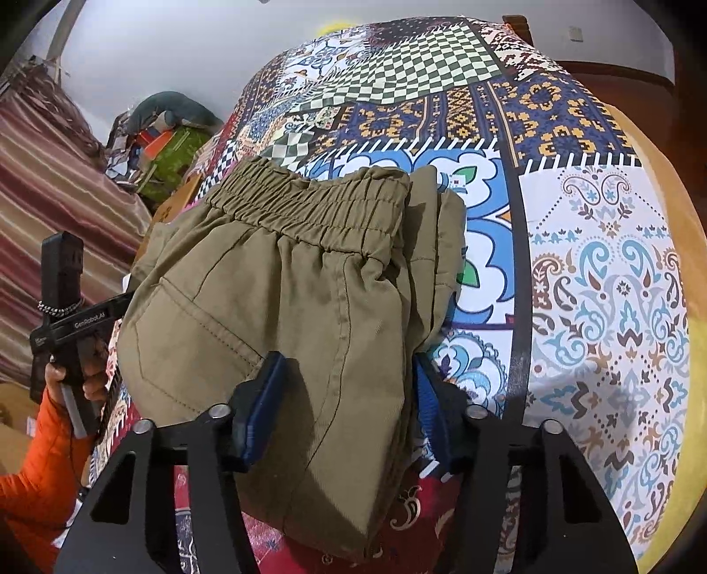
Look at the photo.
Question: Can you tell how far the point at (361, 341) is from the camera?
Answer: roughly 0.107 m

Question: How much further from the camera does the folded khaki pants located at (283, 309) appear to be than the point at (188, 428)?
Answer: roughly 0.062 m

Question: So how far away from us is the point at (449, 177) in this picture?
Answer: roughly 0.162 m

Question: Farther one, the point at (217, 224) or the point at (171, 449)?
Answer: the point at (217, 224)

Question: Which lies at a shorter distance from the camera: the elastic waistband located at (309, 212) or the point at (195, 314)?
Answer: the point at (195, 314)

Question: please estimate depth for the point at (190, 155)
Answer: roughly 1.283 m

